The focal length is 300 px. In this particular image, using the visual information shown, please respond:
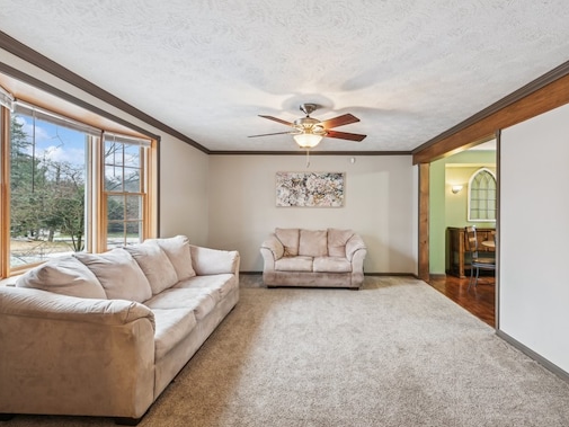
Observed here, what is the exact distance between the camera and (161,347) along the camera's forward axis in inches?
81.3

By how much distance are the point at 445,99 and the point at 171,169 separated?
3.63 m

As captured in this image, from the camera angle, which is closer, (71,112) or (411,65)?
(411,65)

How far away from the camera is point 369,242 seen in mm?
5660

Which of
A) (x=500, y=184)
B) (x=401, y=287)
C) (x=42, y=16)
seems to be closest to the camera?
(x=42, y=16)

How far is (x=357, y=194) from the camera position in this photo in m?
5.66

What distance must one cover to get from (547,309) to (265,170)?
4558 millimetres

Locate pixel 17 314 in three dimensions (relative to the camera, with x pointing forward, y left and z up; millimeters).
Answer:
(1852, 1559, -590)

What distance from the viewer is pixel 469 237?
5.25 metres

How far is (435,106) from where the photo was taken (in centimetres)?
300

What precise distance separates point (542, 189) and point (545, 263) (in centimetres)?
61

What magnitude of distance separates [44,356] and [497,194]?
4.01m

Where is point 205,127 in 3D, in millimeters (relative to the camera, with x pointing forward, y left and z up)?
(4111, 1071, 1188)

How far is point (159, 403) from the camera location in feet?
6.86

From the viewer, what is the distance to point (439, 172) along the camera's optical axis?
17.8 feet

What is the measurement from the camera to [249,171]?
5.82 m

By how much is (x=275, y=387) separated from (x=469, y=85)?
292cm

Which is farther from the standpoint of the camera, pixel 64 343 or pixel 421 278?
pixel 421 278

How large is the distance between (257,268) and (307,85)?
4.11 m

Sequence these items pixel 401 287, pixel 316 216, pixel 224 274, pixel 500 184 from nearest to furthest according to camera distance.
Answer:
pixel 500 184 → pixel 224 274 → pixel 401 287 → pixel 316 216

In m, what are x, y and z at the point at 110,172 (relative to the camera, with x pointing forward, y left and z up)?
(3.58, 2.02, 0.48)

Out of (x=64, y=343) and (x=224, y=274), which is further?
(x=224, y=274)

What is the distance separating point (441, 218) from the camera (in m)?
5.55
